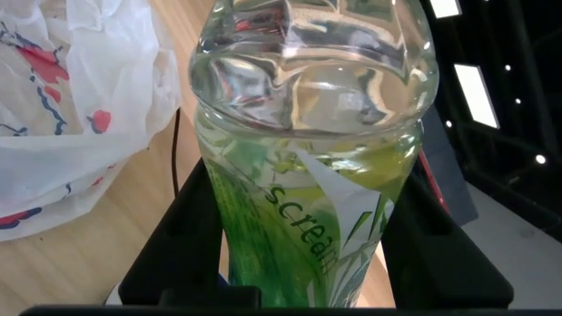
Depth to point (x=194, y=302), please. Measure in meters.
Around 0.060m.
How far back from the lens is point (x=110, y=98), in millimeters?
Around 269mm.
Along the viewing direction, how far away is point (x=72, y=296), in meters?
Around 0.171m.
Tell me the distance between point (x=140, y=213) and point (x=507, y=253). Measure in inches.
Around 162.8in.
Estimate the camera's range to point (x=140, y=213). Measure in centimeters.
Around 26.1cm.
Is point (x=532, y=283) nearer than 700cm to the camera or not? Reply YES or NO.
YES.
